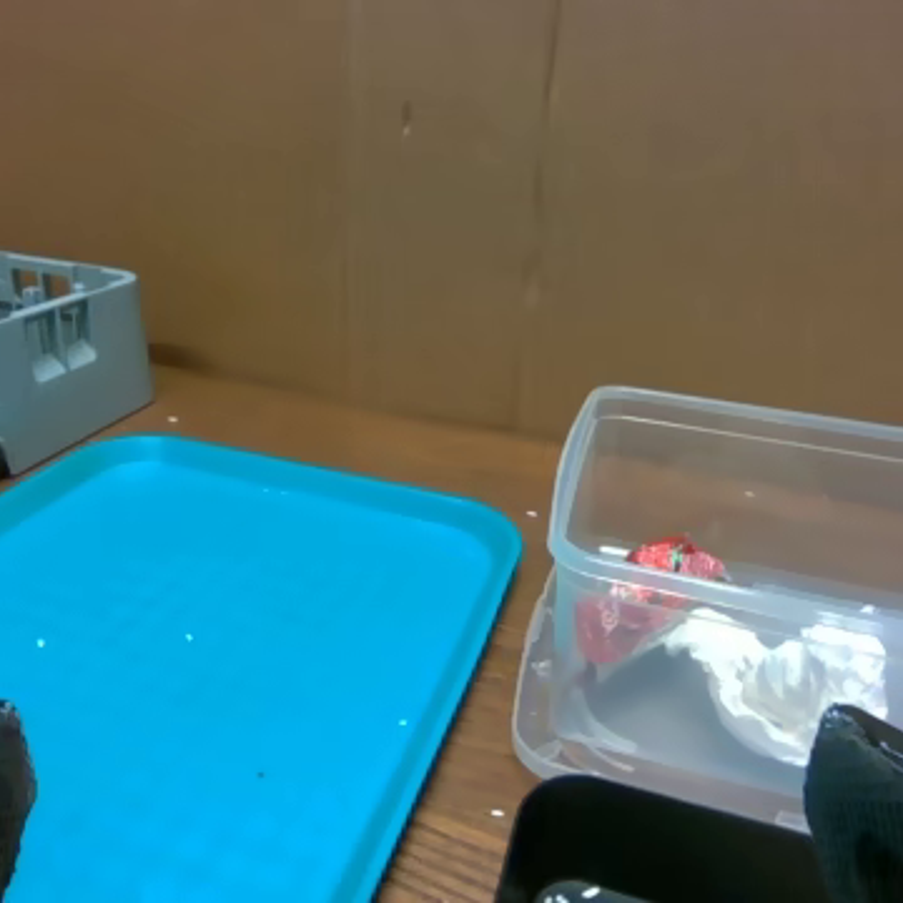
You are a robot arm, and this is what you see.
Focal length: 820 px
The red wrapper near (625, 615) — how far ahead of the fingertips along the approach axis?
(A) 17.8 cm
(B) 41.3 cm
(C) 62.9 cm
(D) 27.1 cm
A
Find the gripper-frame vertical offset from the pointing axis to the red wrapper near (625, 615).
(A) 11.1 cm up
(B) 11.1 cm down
B
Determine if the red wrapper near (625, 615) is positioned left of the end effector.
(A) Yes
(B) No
B
